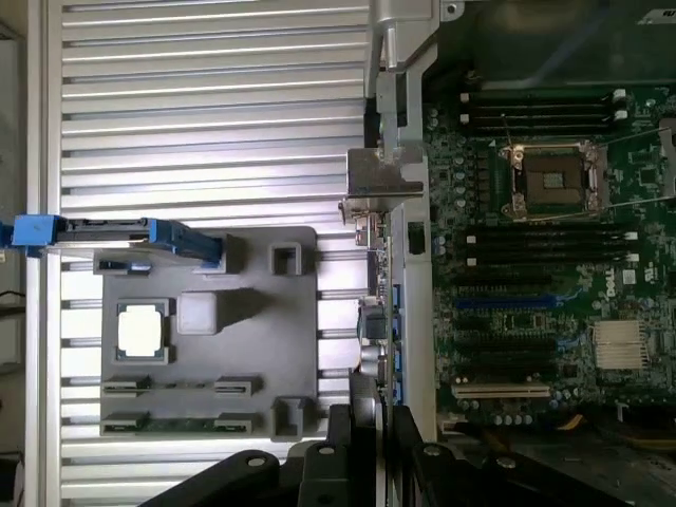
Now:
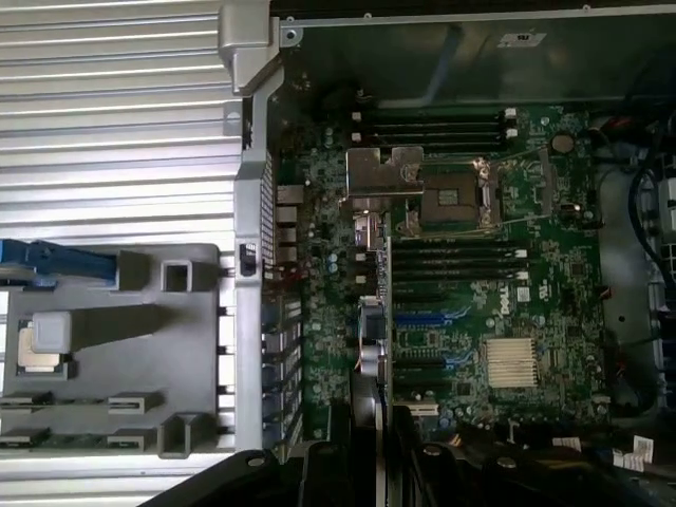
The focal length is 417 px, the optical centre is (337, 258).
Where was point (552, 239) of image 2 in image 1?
[658, 222]
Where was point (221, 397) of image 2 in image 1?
[321, 381]
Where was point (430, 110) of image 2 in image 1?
[534, 92]
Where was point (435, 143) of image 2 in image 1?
[540, 125]
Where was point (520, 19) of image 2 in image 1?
out of view
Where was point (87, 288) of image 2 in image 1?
[183, 272]
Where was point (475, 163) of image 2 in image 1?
[580, 145]
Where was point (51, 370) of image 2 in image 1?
[151, 354]
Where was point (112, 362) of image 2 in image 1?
[211, 347]
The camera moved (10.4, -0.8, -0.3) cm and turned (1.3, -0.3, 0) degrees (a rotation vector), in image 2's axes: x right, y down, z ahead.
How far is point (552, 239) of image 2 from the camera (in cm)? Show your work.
Same point in image 1: (658, 222)
Lens distortion: small
With the camera's turn undone = (658, 222) rotated by (-1.3, 0.3, 0) degrees = (661, 231)
Disparity in x = 661 - 552 = 109 px
Pixels from centre = 661 - 337 = 324 px
Depth = (focal length × move right - pixels from centre × move ahead) / disparity = (417 × 10.4 - 324 × (-0.3)) / 109 = (4336.8 - (-97.2)) / 109 = 4434 / 109 = 40.7 cm
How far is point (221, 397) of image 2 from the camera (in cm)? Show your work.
Same point in image 1: (321, 381)
Lens distortion: small
With the camera's turn undone = (321, 381) rotated by (-1.3, 0.3, 0) degrees = (323, 391)
Disparity in x = 323 - 221 = 102 px
Pixels from centre = 323 - 337 = -14 px
Depth = (focal length × move right - pixels from centre × move ahead) / disparity = (417 × 10.4 - (-14) × (-0.3)) / 102 = (4336.8 - 4.2) / 102 = 4332.6 / 102 = 42.5 cm
